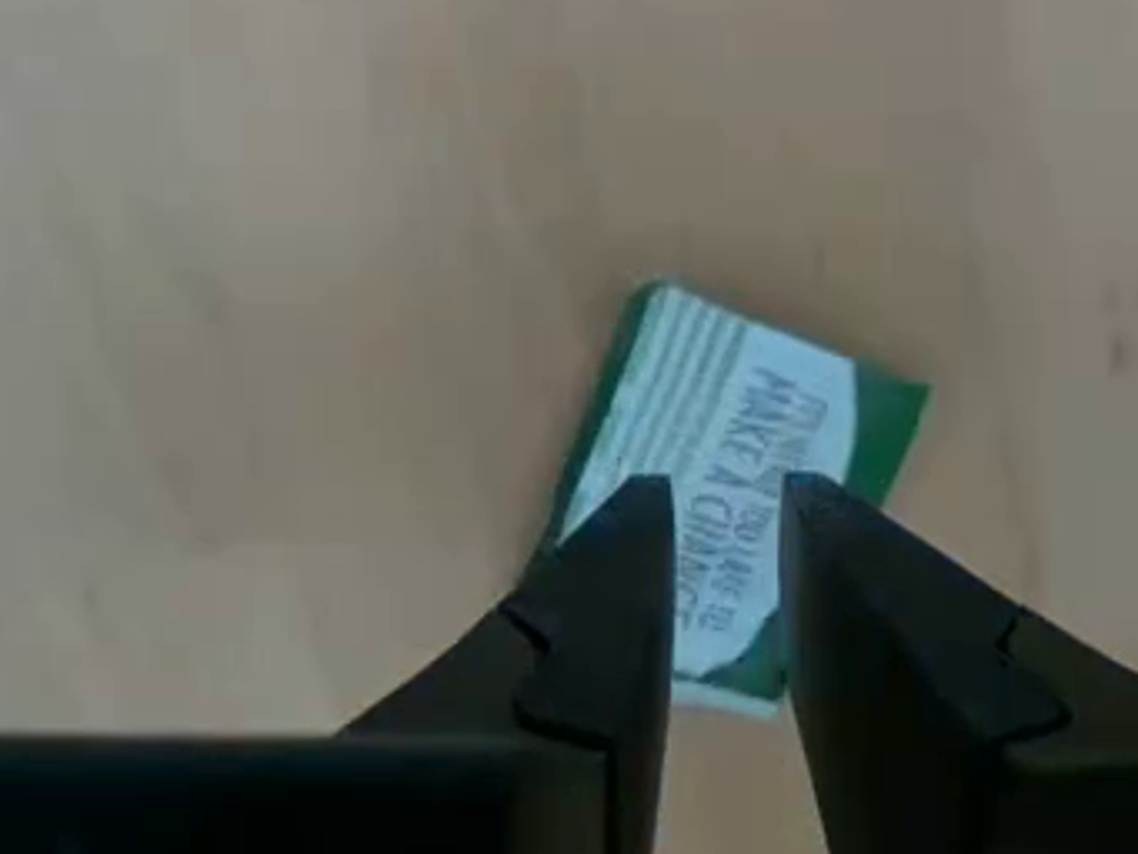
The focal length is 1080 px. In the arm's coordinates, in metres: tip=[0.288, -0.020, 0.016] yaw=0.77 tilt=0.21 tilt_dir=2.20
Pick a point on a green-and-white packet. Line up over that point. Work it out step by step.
Green-and-white packet: at (725, 478)
Where the gripper would land: (712, 494)
Gap right in the picture ≈ 0.002 m
Gap up in the picture ≈ 0.002 m
Picture right, in the arm's axes = (cos(yaw), sin(yaw)) = (cos(0.77), sin(0.77)) = (0.718, 0.696)
Picture up, in the arm's axes = (-sin(yaw), cos(yaw)) = (-0.696, 0.718)
Move = gap right × picture right + gap up × picture up = 0.002 × (0.718, 0.696) + 0.002 × (-0.696, 0.718) = (0.000, 0.003) m
Target = tip + move = (0.288, -0.020) + (0.000, 0.003) = (0.288, -0.017) m
Length of the move = √(0.000² + 0.003²) = 0.003 m
Lined up before the move (within 0.02 m)? 0.003 < 0.02, so yes
